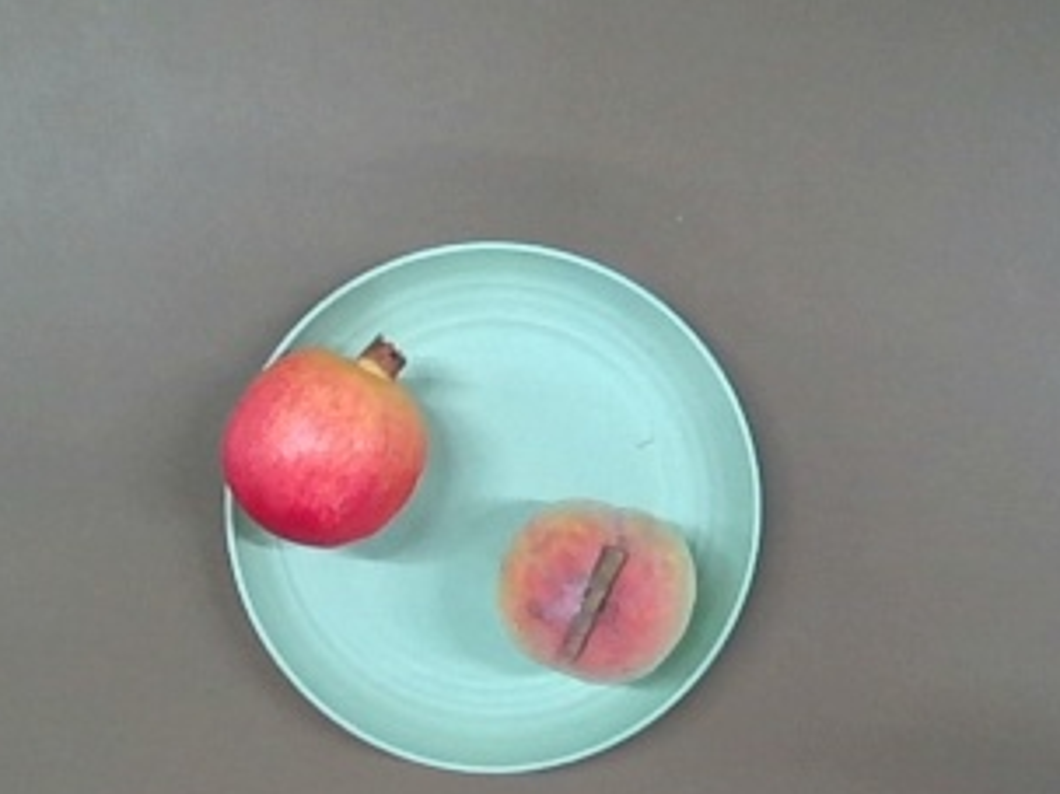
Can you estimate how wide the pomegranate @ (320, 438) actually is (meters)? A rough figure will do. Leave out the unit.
0.08

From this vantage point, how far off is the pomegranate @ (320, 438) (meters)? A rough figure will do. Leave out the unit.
0.53

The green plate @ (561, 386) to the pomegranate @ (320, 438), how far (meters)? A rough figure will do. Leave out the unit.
0.11

